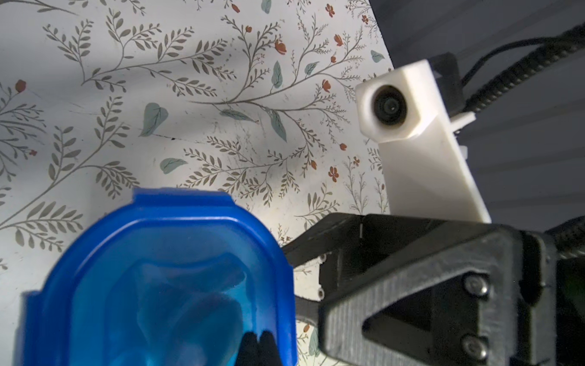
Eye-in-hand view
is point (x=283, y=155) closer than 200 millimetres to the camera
Nope

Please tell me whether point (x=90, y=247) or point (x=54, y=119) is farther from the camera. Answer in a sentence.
Between point (x=54, y=119) and point (x=90, y=247), the one that lies farther from the camera is point (x=54, y=119).

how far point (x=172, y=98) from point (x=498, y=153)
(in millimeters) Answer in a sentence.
Point (x=172, y=98) and point (x=498, y=153) sit about 477 millimetres from each other.

